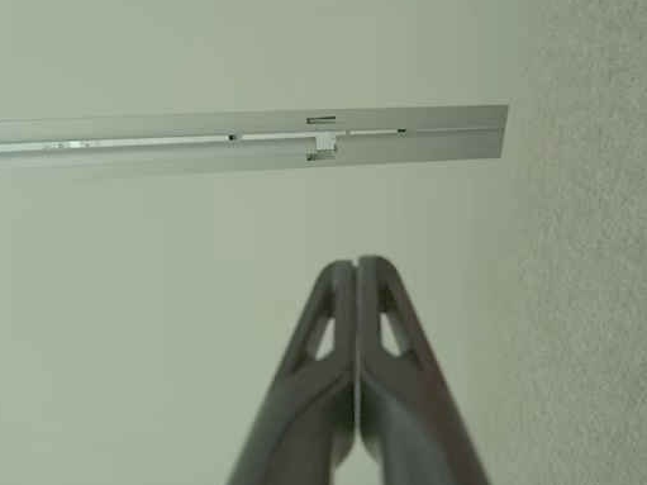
Is the distance from the camera to point <190, 283> smaller than the distance from the camera to point <617, 414>? Answer yes or no. Answer: No
depth from camera for point <215, 74>
I need it in cm. Answer: 67.8 cm
Can you estimate how far point <274, 48> is from point <324, 75> (cm)? Answer: 6.3 cm
What's the range from the camera to point <274, 48> (cm)? Answer: 67.5 cm
